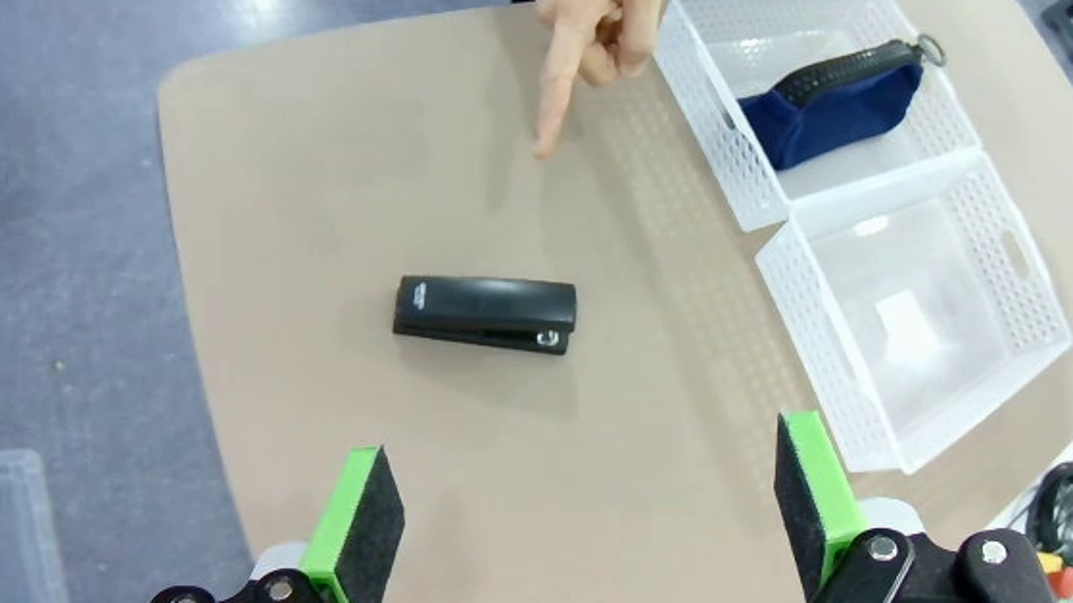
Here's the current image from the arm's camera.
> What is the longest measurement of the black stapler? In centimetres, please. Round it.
11cm
